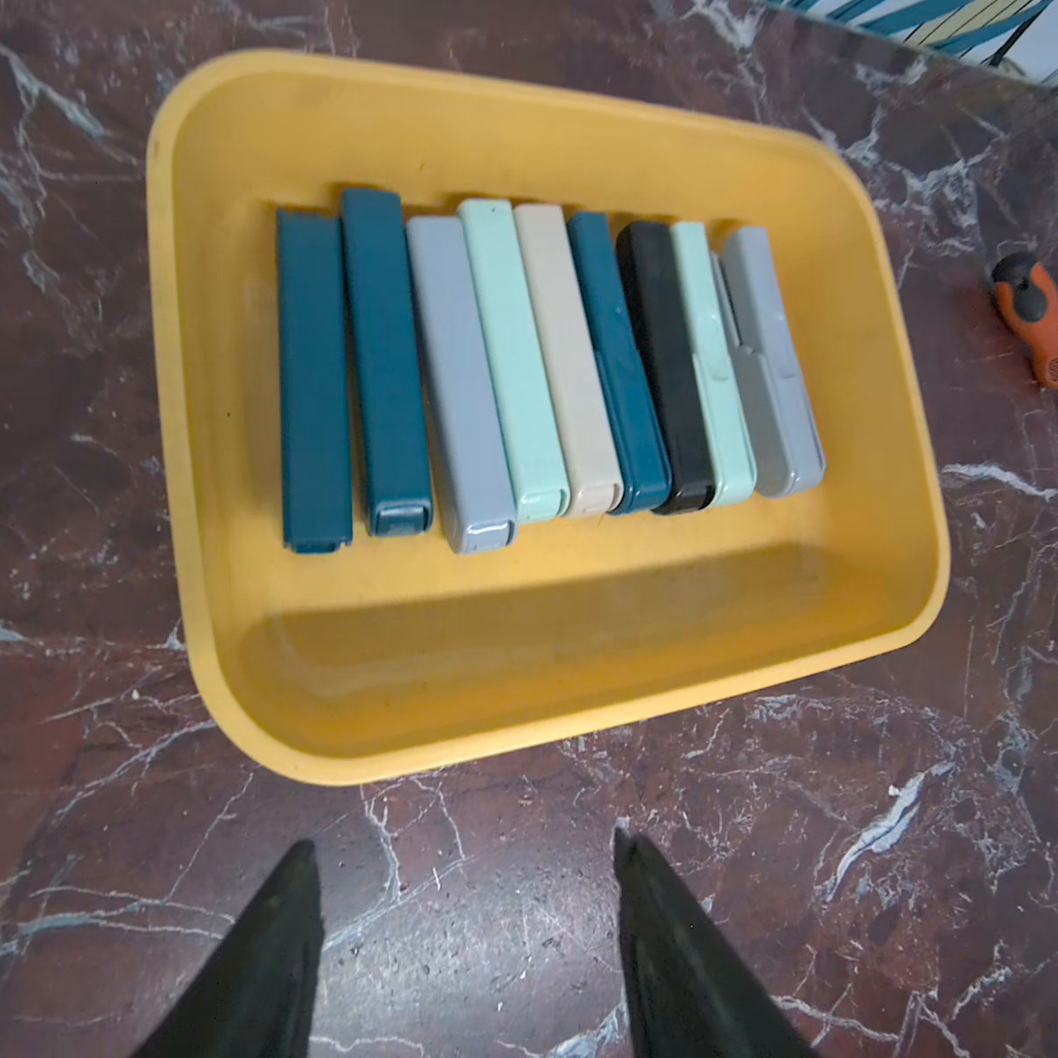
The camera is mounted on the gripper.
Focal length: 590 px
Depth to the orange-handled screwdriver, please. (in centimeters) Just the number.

43.8

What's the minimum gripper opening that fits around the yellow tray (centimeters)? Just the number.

24.8

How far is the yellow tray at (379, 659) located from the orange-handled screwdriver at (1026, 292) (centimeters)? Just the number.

53.3

